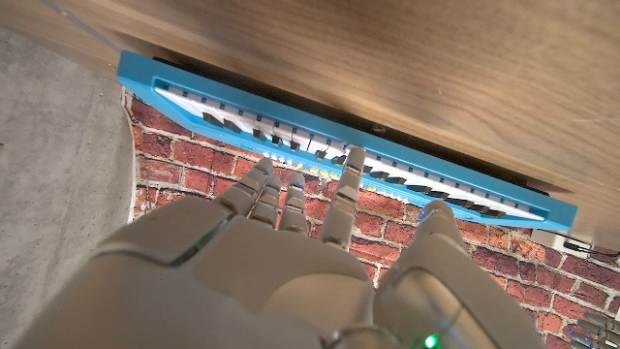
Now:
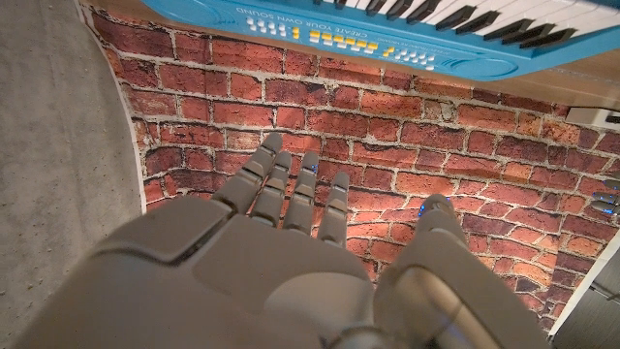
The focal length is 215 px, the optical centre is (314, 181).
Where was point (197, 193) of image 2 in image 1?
hidden
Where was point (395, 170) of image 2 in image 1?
[378, 265]
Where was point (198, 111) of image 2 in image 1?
[199, 183]
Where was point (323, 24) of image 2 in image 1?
[321, 167]
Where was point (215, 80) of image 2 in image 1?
[222, 160]
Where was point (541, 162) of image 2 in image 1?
[513, 276]
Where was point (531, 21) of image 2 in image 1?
[472, 202]
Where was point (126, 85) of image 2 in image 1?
[141, 156]
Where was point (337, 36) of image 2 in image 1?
[332, 173]
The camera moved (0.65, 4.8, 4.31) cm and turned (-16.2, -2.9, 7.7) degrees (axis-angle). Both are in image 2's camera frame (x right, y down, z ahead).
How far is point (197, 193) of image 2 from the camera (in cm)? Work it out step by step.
In image 1: hidden, so can't triangulate
Depth by eye ~ 68.1 cm
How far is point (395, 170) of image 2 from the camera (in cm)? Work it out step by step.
In image 1: (378, 265)
Lens distortion: small, but non-square pixels can throw off triangulation
Depth by eye ~ 65.9 cm
